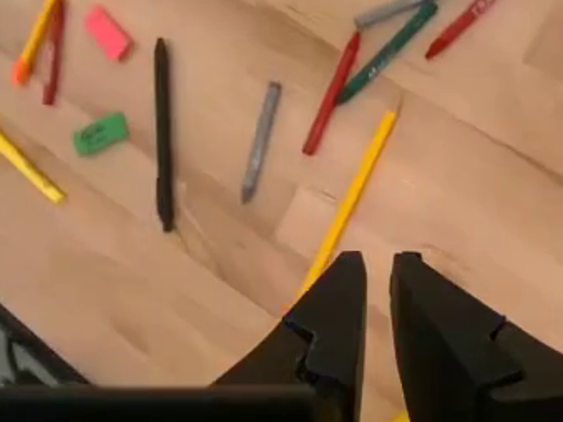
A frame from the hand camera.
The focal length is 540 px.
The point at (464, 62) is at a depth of 317 millimetres.
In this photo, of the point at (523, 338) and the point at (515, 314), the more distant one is the point at (515, 314).
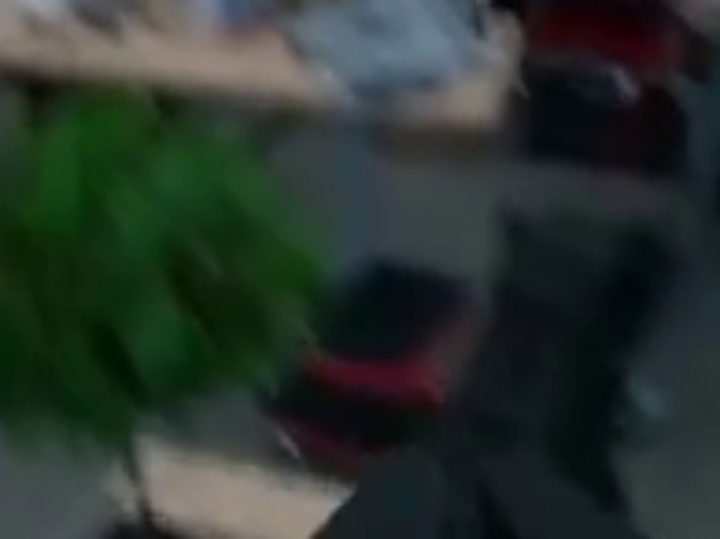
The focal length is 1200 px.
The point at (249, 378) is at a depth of 622 millimetres.
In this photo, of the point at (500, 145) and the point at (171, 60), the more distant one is the point at (500, 145).
